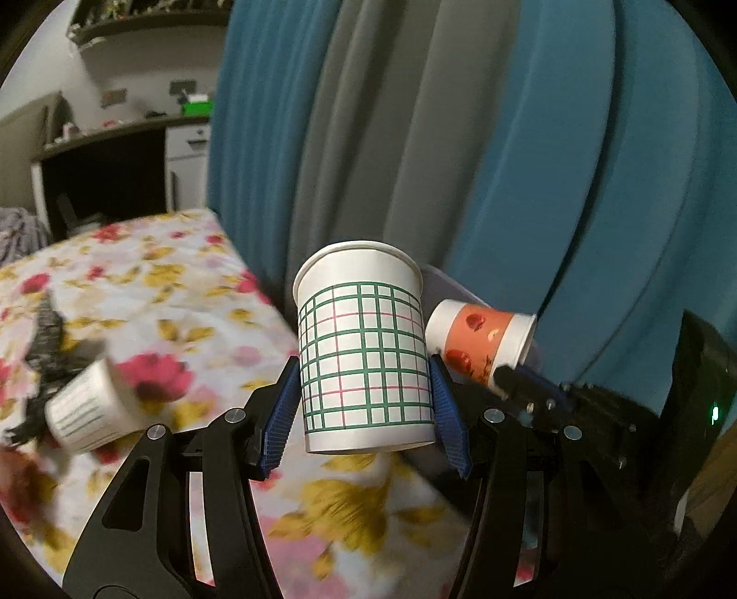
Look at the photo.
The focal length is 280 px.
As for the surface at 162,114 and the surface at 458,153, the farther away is the surface at 162,114.
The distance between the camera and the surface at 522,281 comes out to 0.32 m.
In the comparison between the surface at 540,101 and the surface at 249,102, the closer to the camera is the surface at 540,101.
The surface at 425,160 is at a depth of 0.34 m.
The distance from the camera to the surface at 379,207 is 0.43 m.
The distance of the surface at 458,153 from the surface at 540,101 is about 0.14 m.
